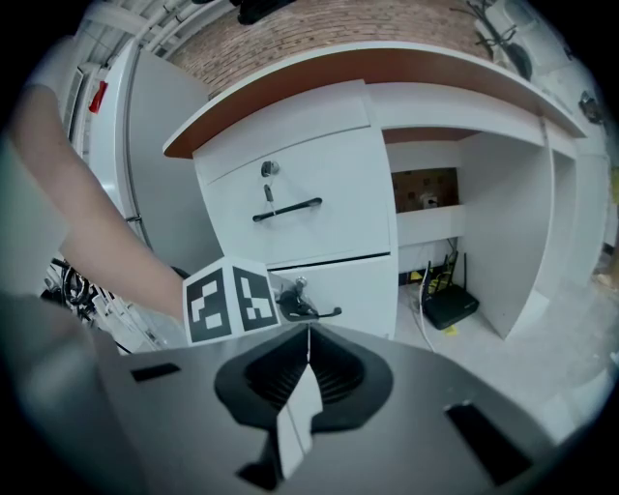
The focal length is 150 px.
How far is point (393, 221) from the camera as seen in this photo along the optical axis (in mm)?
199

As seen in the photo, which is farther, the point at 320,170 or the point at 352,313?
the point at 352,313

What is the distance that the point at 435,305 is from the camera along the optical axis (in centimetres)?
50.5

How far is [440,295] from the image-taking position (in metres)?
0.538

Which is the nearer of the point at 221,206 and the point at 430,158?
the point at 221,206

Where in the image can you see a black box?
[451, 304]

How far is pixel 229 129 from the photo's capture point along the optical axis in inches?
7.24

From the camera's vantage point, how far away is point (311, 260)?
241 mm

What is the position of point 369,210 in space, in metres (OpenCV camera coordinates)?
(0.084, -0.055, 0.199)

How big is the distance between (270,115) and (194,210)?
0.534 m

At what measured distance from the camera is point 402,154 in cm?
47.6

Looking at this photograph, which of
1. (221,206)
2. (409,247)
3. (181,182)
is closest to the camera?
(221,206)

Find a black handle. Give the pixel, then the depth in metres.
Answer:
(287,209), 0.199 metres

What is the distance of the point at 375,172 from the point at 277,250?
0.639 ft

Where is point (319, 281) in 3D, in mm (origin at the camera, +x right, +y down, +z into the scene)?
(14, 57, 246)

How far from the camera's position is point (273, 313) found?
0.433 ft

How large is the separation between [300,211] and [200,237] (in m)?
0.535

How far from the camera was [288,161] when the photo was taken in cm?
19.2

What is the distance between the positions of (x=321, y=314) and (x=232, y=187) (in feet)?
0.929
